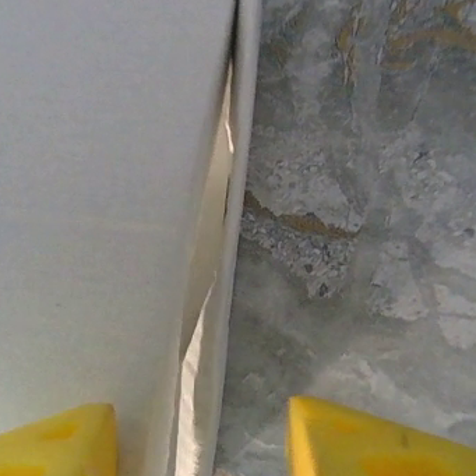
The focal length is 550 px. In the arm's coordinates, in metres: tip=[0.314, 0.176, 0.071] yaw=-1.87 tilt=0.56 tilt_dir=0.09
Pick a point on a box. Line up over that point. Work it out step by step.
Box: at (0, 130)
Spot straight below the gripper: (248, 367)
Error right in the picture ≈ -0.053 m
Error up in the picture ≈ 0.061 m
Picture right, in the arm's axes = (cos(yaw), sin(yaw)) = (cos(-1.87), sin(-1.87)) = (-0.295, -0.956)
Picture up, in the arm's axes = (-sin(yaw), cos(yaw)) = (0.956, -0.295)
Move = error right × picture right + error up × picture up = -0.053 × (-0.295, -0.956) + 0.061 × (0.956, -0.295) = (0.074, 0.033) m
Goal = tip + move = (0.314, 0.176) + (0.074, 0.033) = (0.388, 0.209) m
Length of the move = √(0.074² + 0.033²) = 0.081 m
Lined up to begin with (within 0.02 m)? 0.081 ≥ 0.02, so no
